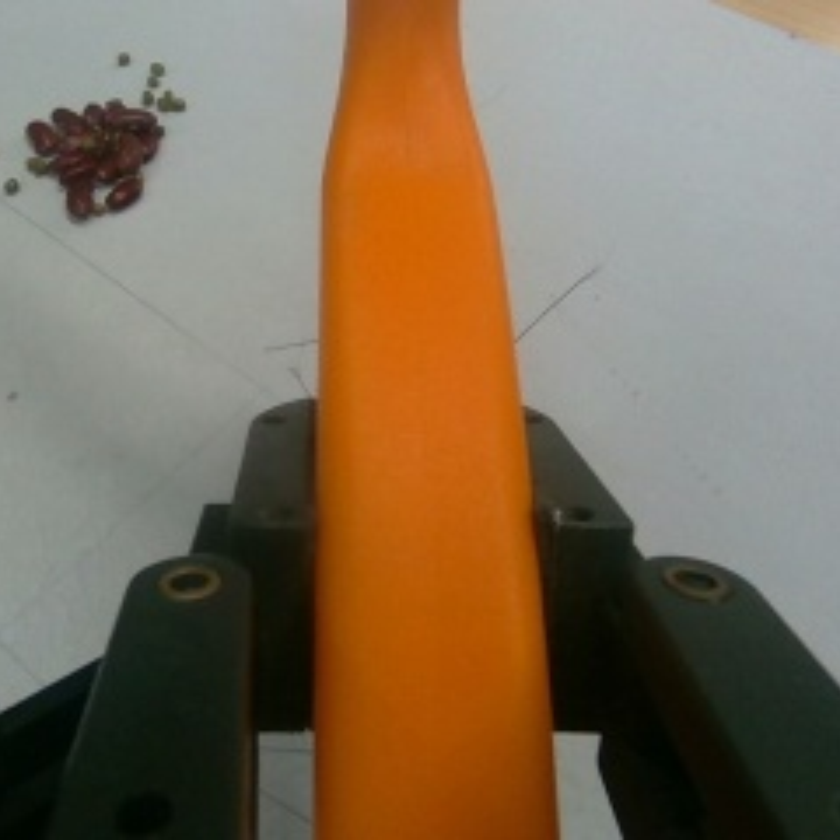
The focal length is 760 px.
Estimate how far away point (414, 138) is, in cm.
10.8
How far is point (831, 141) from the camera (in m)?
0.293
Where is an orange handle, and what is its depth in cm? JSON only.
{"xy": [428, 670], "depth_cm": 7.2}
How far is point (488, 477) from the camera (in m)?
0.081
